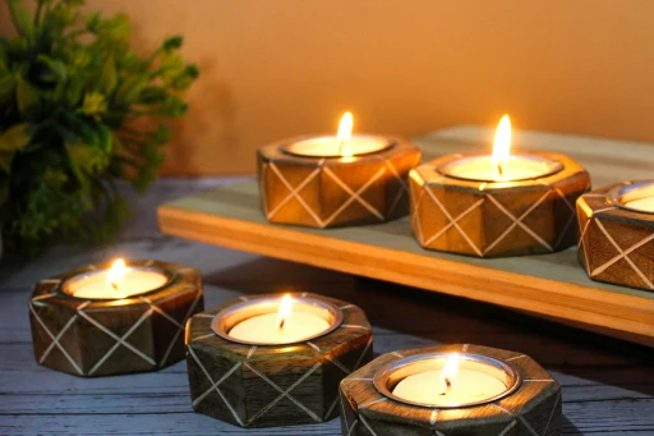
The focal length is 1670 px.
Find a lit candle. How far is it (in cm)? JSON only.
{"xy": [501, 163], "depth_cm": 59.2}
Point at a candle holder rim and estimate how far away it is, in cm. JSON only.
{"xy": [438, 354], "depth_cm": 50.7}
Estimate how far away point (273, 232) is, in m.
0.618
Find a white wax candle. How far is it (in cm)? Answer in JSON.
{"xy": [454, 394], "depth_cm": 48.7}
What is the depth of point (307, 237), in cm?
60.8
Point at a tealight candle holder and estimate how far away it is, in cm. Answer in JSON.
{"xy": [451, 422], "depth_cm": 46.3}
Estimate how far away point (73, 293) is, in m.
0.581
